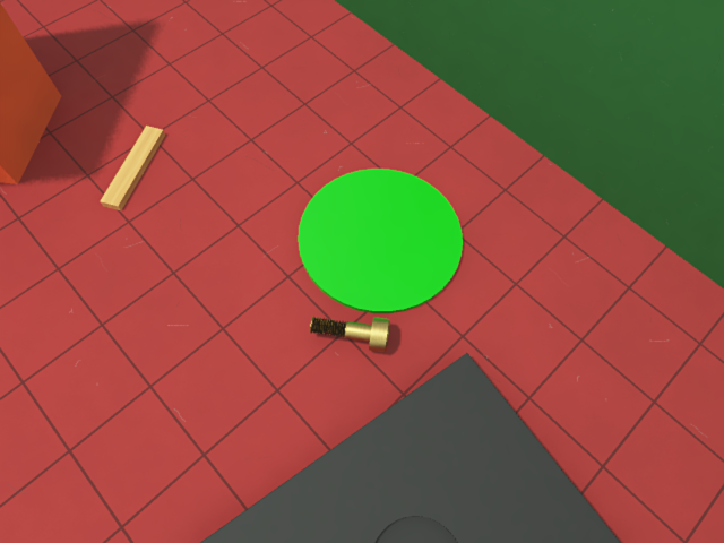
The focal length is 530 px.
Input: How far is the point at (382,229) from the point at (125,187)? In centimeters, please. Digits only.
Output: 17.0
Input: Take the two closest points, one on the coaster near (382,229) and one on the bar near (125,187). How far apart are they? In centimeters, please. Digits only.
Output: 11.4
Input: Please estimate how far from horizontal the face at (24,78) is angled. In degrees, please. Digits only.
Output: 90
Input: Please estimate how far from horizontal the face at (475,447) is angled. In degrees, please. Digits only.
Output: 0
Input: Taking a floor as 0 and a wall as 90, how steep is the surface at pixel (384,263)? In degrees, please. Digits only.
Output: 0
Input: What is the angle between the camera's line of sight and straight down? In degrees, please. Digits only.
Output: 26
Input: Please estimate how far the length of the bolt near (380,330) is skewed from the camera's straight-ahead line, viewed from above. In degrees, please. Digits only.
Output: 84
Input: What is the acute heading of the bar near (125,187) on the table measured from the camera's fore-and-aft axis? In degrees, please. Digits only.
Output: 13
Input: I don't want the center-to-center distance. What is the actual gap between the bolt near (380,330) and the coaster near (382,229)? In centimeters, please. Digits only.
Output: 0.7
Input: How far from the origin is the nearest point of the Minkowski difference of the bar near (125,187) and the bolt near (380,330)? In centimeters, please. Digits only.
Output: 14.9
